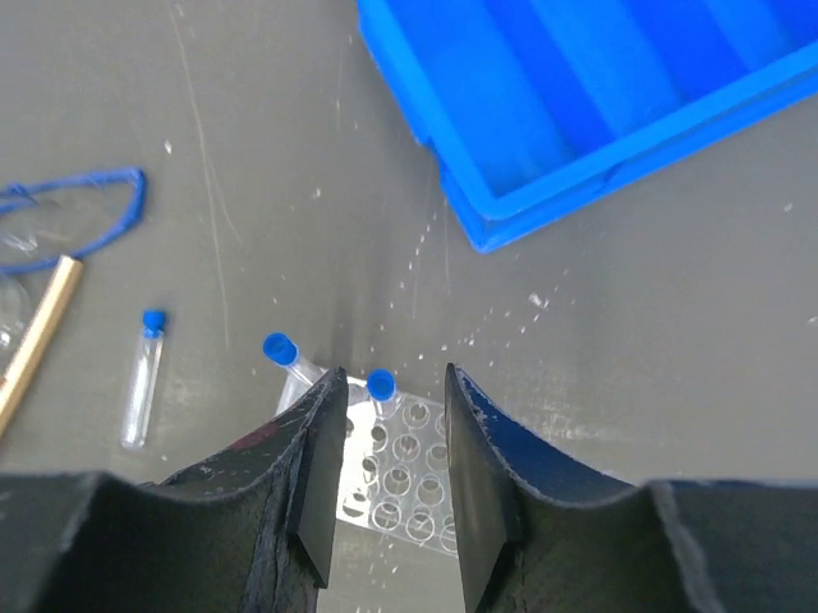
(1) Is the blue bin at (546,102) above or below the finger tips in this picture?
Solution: The blue bin at (546,102) appears above the finger tips in the picture.
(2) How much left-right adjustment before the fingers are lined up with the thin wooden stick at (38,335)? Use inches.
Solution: Something like 9.3 inches to the left.
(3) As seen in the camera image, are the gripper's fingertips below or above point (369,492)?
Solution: In the camera image, the gripper's fingertips are above point (369,492).
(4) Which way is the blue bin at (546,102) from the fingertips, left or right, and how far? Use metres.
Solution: Estimate: 0.095 metres to the right.
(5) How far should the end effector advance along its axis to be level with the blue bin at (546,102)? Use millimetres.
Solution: About 234 millimetres, forward only.
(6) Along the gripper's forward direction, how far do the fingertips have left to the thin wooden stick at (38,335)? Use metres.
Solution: 0.116 metres.
